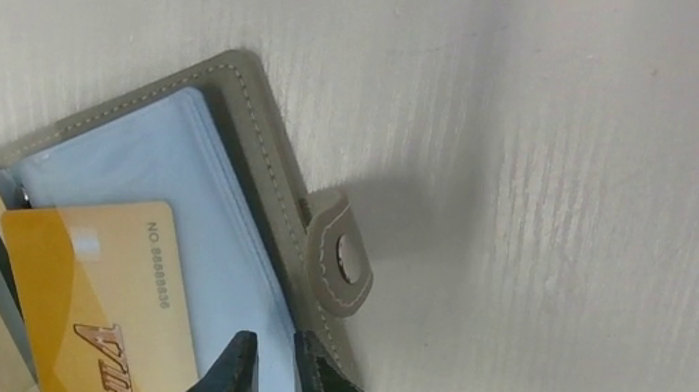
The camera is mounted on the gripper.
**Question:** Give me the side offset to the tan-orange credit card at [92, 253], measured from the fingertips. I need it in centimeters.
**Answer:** 5.1 cm to the left

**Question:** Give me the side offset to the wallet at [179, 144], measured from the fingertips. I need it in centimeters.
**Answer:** 2.4 cm to the left

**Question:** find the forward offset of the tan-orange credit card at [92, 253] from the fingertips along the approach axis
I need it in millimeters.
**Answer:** Approximately 28 mm

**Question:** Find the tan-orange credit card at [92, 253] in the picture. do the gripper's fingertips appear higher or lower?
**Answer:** Lower

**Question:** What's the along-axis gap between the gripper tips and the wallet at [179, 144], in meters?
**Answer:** Approximately 0.040 m

